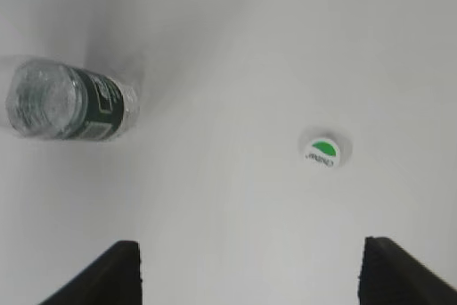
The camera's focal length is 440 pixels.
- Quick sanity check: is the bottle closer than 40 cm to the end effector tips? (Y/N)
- Y
